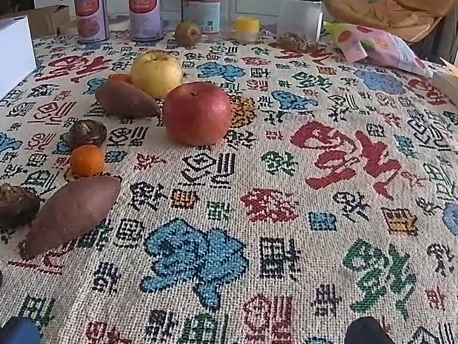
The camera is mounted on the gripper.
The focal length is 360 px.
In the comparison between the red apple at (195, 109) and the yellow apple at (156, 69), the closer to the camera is the red apple.
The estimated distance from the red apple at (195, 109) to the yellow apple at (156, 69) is 12.5 centimeters.
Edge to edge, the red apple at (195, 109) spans 6.6 centimeters.
